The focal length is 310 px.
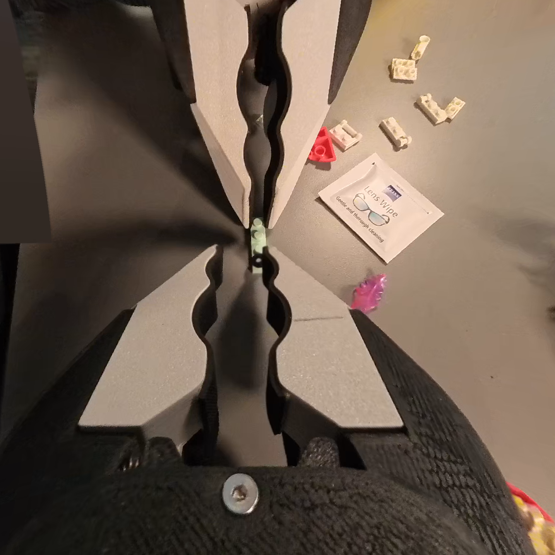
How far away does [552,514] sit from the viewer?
144 mm

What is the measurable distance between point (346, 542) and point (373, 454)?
0.059 ft

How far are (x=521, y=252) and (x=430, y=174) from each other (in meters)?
0.067

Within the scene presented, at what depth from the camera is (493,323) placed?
0.569ft

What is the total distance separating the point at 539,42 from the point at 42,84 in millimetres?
370

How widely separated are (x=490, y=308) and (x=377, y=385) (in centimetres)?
13.3

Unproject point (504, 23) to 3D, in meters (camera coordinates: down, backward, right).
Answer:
(-0.203, -0.273, 0.179)

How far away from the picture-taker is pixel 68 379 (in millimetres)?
69

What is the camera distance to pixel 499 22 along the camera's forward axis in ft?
0.895

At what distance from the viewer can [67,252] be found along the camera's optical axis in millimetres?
152

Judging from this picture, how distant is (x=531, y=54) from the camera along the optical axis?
0.858 ft

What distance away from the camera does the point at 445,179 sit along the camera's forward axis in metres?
0.205

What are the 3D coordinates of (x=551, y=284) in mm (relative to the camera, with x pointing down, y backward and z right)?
(4, -187, 146)

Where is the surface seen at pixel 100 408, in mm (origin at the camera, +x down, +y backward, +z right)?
(28, -63, -39)

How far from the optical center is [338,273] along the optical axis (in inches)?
6.73

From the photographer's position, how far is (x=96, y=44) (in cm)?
20.8

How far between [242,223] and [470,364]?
13.5 centimetres
